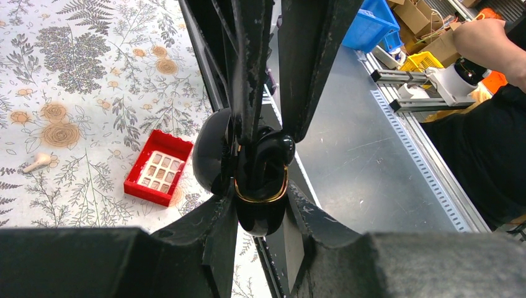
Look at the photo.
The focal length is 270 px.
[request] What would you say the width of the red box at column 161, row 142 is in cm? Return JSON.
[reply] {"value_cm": 6.5}
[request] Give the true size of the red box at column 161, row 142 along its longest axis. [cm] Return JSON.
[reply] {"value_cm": 10.2}
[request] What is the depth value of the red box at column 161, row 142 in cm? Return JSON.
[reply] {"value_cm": 41.4}
